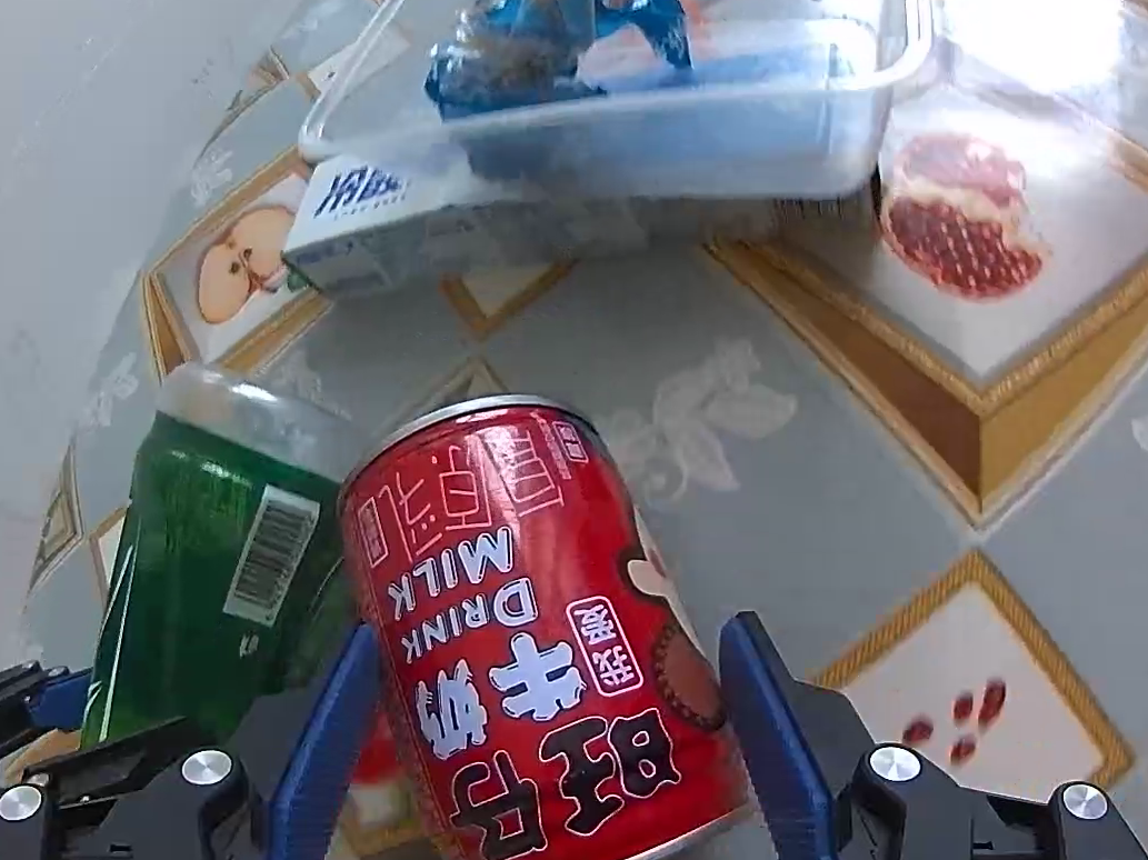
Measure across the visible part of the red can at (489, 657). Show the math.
Real size ≈ 5.5 cm
Opposite edges: (387, 697), (671, 587)
Apparent size = √((671 - 387)² + (697 - 587)²) = 305 px
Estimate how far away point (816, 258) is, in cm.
17.8
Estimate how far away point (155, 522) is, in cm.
15.1
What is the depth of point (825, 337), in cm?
17.0
